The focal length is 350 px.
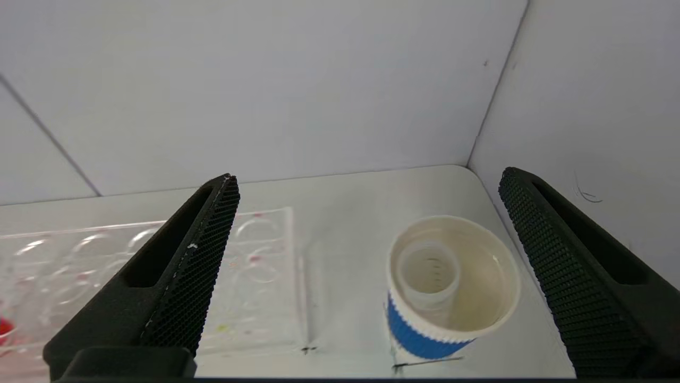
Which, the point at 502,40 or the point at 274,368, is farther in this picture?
the point at 502,40

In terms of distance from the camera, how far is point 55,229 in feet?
1.092

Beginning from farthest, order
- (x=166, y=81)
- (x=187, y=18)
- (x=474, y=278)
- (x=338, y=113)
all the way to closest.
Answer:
(x=338, y=113), (x=166, y=81), (x=187, y=18), (x=474, y=278)

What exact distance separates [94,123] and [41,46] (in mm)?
67

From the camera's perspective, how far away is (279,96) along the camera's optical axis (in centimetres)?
29.8

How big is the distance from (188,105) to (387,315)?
0.240 metres

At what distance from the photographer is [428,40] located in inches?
10.95

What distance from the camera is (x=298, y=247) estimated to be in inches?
12.61

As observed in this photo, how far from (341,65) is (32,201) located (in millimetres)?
344

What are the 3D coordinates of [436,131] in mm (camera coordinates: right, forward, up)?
(95, 351, 66)

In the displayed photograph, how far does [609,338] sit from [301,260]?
0.841ft

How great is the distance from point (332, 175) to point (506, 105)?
0.599ft

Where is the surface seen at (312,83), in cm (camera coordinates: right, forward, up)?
(-2.5, 29.2, 9.5)

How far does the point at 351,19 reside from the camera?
25.7cm

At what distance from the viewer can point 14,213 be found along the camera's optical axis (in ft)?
1.136

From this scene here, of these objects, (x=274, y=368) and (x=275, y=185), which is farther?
(x=275, y=185)

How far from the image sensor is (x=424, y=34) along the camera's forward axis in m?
0.274

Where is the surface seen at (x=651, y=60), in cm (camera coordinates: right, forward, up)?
(16.1, 17.9, 7.0)

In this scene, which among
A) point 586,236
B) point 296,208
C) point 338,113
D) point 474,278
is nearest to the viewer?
point 586,236

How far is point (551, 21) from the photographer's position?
0.243m

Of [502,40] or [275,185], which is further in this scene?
[275,185]

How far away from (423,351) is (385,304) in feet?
0.197

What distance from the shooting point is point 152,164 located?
13.18 inches
